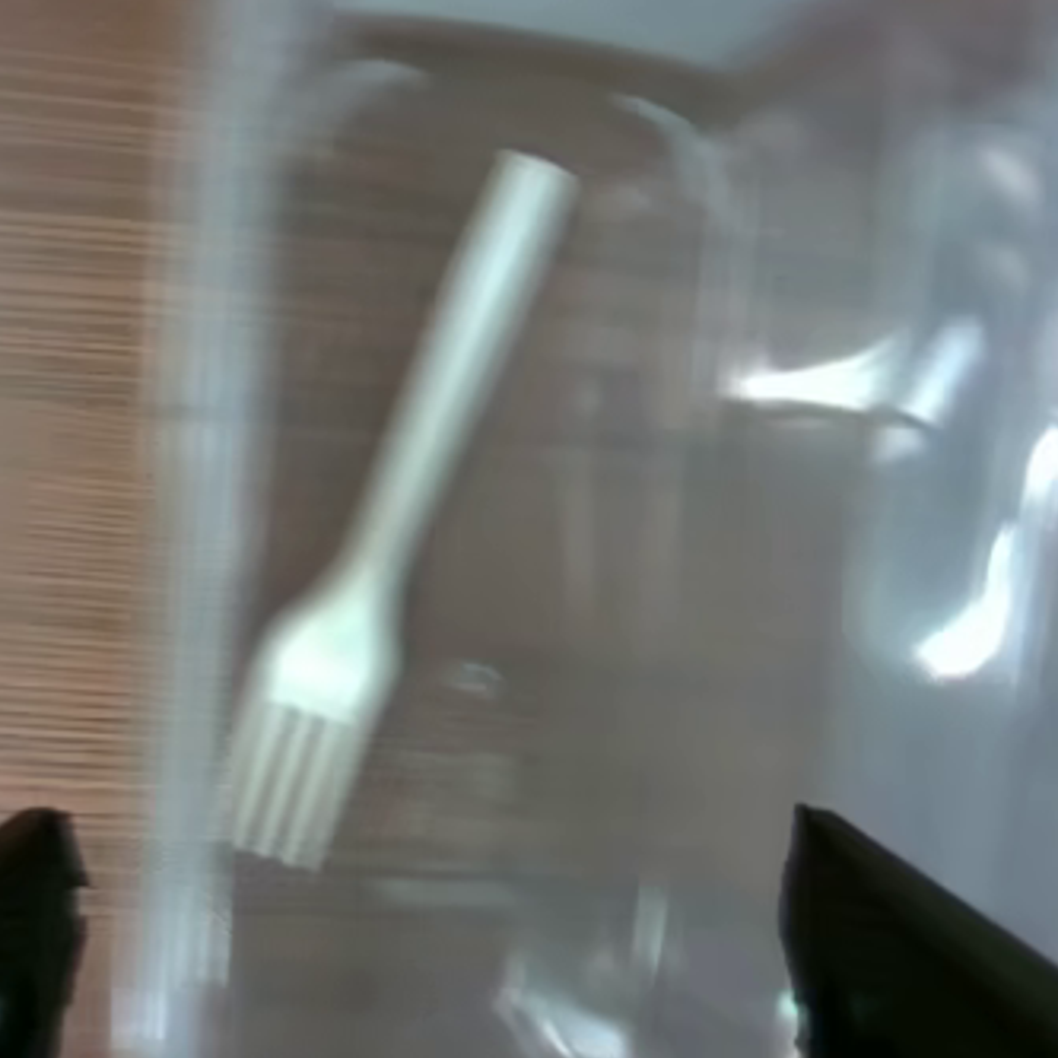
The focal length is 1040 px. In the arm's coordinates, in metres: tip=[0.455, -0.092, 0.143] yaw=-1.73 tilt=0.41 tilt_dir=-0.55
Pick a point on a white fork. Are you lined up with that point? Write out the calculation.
White fork: pixel (325, 662)
Where the gripper would land: (331, 583)
Error right in the picture ~ -0.001 m
Error up in the picture ~ -0.018 m
Picture right, in the arm's axes = (cos(yaw), sin(yaw)) = (cos(-1.73), sin(-1.73)) = (-0.159, -0.987)
Picture up, in the arm's axes = (-sin(yaw), cos(yaw)) = (0.987, -0.159)
Move = error right * picture right + error up * picture up = -0.001 * (-0.159, -0.987) + (-0.018) * (0.987, -0.159) = (-0.018, 0.004) m
New position = tip + move = (0.455, -0.092) + (-0.018, 0.004) = (0.437, -0.088) m
Length of the move = sqrt((-0.018)**2 + 0.004**2) = 0.018 m
Lined up (within 0.02 m)? 0.018 < 0.02, so yes
